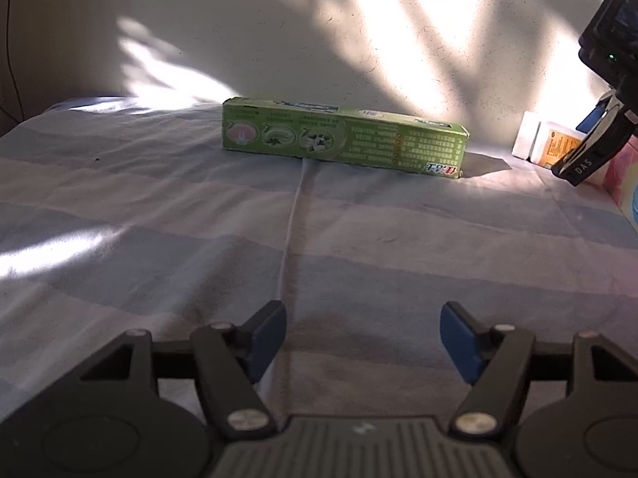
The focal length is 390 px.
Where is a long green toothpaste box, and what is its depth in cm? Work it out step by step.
Position in the image: (401, 142)
Edge pixels: (222, 119), (463, 150)
Size in pixels = sqrt((463 - 222)^2 + (150 - 119)^2) = 243 px
True size: about 19.7 cm
Depth = focal length * true size / size in pixels = 390 * 19.7 / 243 = 31.6 cm
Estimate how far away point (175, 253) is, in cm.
19.1
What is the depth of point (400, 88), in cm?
39.0
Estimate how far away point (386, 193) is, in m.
0.273
